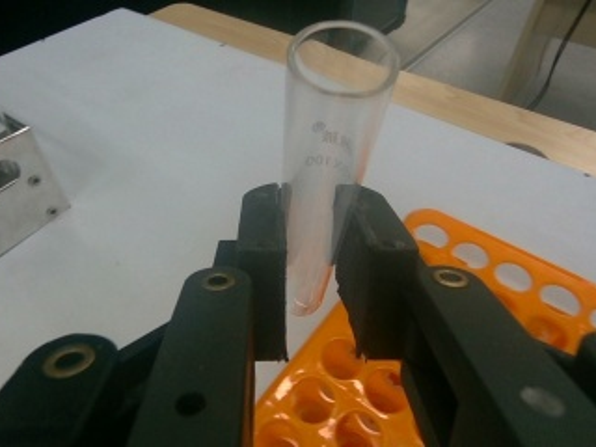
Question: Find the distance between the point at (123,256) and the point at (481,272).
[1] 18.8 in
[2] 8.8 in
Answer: [2]

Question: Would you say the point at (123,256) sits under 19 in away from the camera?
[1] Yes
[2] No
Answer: [1]

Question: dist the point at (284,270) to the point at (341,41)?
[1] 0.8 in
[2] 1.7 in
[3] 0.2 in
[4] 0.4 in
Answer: [2]

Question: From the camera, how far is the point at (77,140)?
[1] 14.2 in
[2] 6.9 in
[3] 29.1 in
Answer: [1]

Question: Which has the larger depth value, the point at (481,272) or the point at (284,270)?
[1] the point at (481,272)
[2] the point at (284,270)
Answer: [1]

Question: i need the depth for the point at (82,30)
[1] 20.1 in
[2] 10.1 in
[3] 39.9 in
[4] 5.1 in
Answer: [1]

